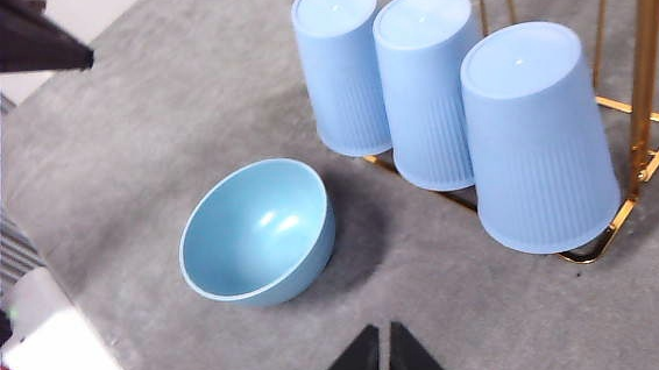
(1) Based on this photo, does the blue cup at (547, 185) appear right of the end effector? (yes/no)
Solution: yes
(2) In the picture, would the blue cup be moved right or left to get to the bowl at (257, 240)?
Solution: left
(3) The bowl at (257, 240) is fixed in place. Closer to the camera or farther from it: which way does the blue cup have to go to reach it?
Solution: farther
